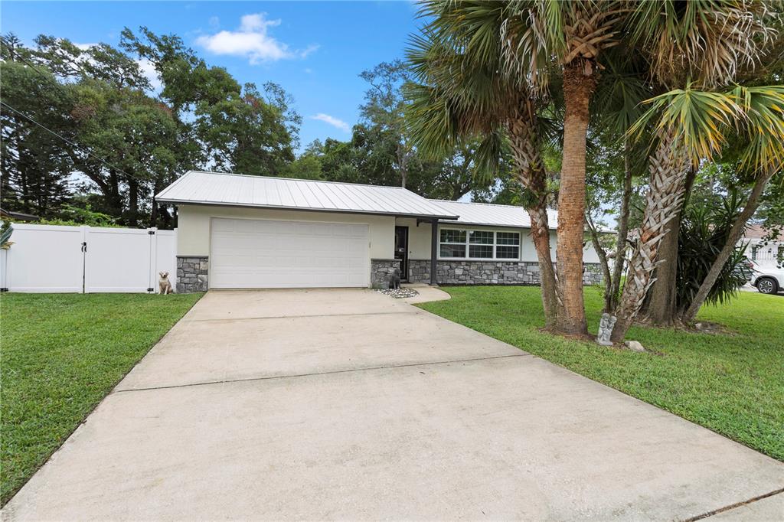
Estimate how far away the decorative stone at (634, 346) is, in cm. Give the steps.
Edges: (624, 344), (644, 347)
Real size ≈ 28.6 cm
Apparent size = √((644 - 624)² + (347 - 344)²) = 20 px
Focal length ≈ 370 px
Distance from the camera = focal length × real size / apparent size = 370 × 28.6 / 20 = 529.1 cm
